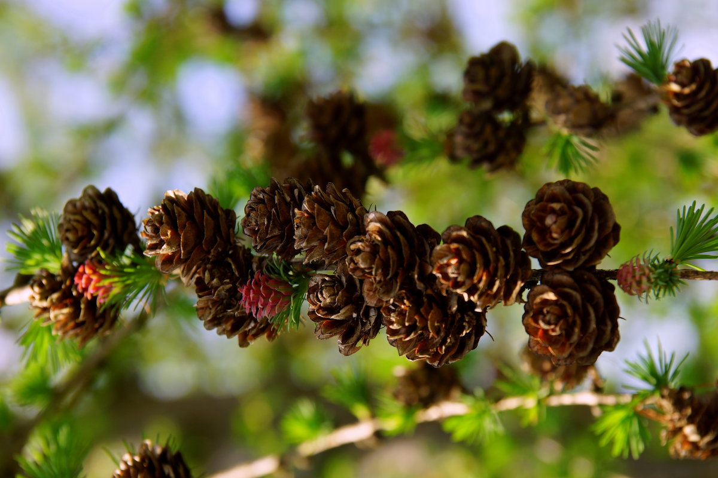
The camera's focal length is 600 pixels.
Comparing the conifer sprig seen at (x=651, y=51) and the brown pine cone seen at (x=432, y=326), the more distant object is the conifer sprig.
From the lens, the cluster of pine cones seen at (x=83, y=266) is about 177 mm away.
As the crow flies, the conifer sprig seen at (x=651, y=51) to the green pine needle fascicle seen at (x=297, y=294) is 143 mm.
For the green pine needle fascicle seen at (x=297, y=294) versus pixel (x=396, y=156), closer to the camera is the green pine needle fascicle seen at (x=297, y=294).
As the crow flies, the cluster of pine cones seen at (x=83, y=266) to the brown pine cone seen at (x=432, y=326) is 105 mm.
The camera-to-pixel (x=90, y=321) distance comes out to 182 mm.
